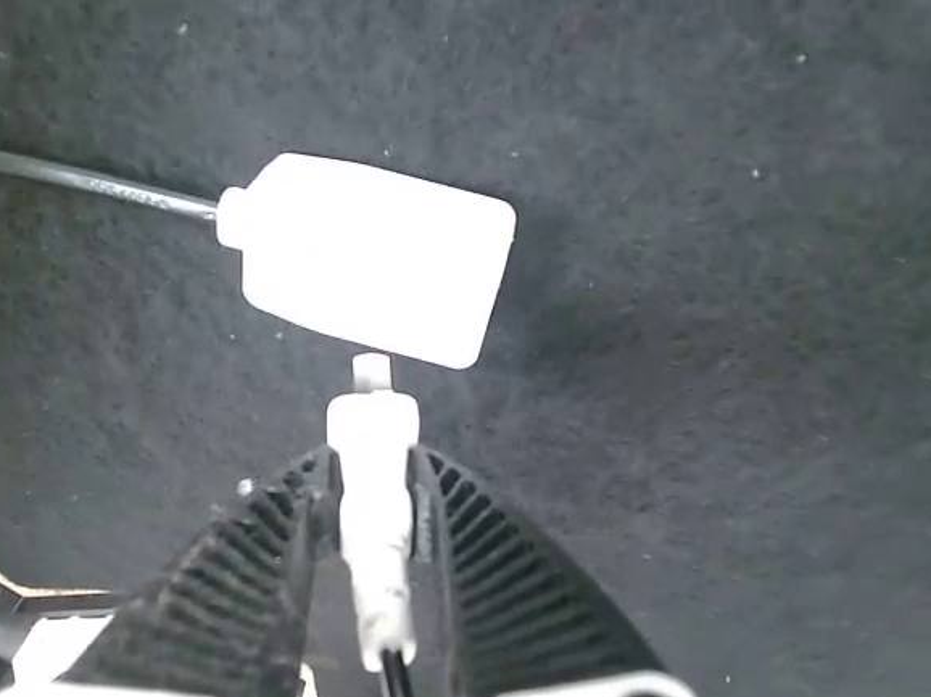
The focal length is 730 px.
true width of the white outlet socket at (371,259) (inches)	1.3
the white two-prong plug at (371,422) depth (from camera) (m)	0.132
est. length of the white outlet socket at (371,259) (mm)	56
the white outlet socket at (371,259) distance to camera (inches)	5.3
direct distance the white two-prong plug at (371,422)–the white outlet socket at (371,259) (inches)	1.2
